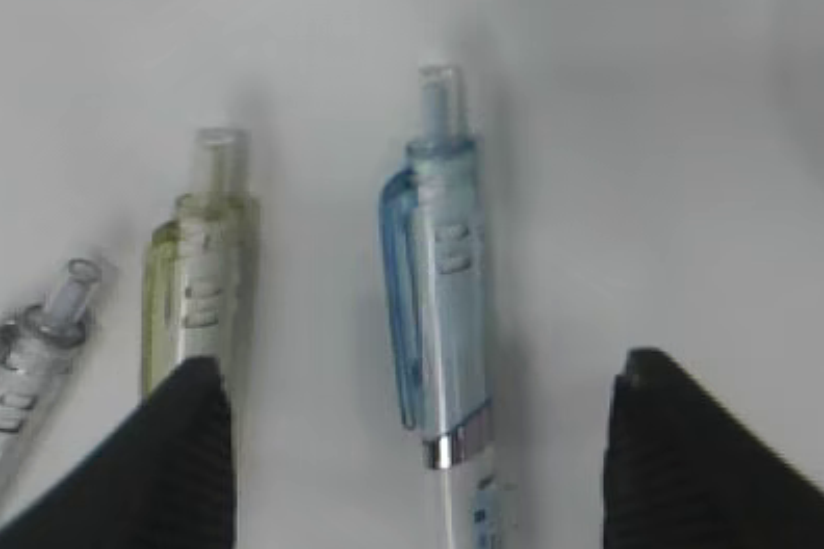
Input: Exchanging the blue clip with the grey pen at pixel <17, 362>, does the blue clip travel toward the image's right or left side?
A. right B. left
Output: B.
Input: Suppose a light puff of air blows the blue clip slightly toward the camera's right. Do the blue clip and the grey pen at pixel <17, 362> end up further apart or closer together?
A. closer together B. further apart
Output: B.
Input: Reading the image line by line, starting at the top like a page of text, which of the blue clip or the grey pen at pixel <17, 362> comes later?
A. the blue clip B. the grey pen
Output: B.
